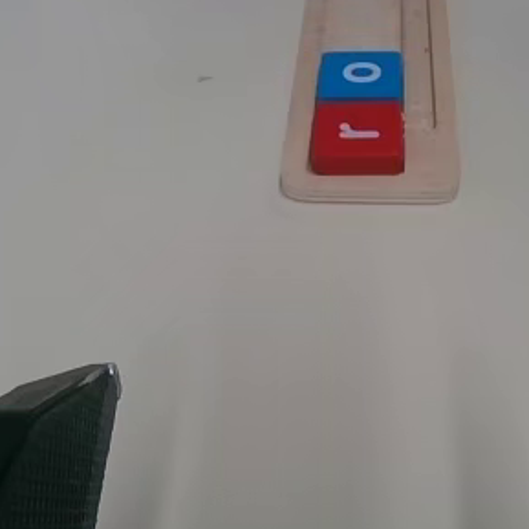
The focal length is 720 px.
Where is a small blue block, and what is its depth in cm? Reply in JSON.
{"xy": [350, 74], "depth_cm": 26.1}
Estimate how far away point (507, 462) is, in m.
0.174
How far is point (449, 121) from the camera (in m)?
0.250
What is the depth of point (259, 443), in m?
0.181
